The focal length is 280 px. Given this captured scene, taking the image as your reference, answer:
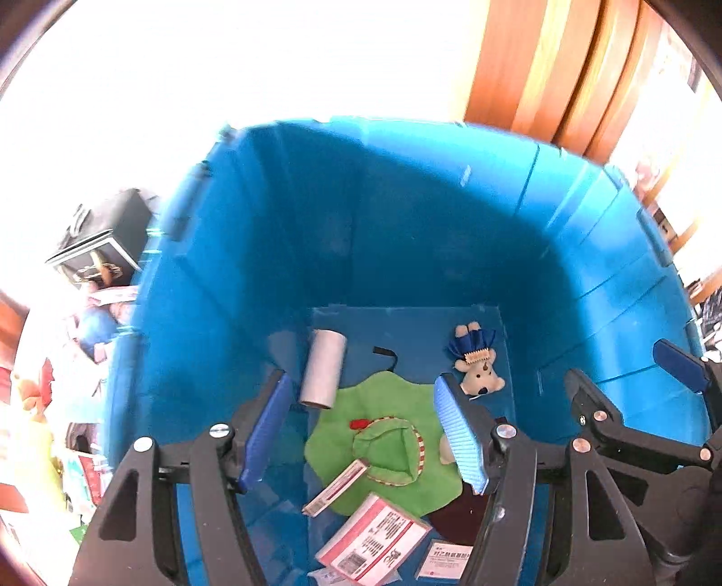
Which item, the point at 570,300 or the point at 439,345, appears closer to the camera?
the point at 570,300

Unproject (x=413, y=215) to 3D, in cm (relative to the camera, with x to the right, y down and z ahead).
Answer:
(5.5, -8.9, 26.8)

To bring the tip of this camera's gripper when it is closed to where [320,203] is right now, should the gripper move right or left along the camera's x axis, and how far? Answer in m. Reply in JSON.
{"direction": "left", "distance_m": 0.036}

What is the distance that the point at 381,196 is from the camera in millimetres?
249

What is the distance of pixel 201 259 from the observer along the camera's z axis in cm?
15.3

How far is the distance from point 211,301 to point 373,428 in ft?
0.82

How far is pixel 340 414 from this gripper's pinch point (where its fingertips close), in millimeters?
234

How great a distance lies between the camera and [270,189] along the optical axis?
23.6 cm

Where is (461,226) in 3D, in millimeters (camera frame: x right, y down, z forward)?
(111, -82, 278)

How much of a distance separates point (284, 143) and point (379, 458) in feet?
1.15

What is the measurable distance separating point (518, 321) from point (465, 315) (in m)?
0.09

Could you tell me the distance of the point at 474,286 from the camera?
373mm

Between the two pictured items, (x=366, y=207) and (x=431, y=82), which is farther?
(x=431, y=82)

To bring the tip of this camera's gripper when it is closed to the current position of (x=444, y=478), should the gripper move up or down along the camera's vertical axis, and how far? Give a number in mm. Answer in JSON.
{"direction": "down", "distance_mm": 185}

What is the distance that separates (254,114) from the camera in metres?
0.38

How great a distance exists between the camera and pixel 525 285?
33.4 centimetres

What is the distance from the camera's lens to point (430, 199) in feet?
0.82

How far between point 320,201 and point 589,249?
0.920 feet

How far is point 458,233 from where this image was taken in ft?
0.94

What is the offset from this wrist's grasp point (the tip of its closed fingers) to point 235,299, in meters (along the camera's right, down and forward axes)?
(-0.092, -0.037, 0.064)

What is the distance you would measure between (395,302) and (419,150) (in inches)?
9.54

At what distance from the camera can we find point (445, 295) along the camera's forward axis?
1.290ft

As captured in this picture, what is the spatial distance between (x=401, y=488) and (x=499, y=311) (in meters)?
0.30

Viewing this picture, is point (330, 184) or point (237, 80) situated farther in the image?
point (237, 80)

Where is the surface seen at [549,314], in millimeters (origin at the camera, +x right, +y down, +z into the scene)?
(234, 15, 282)
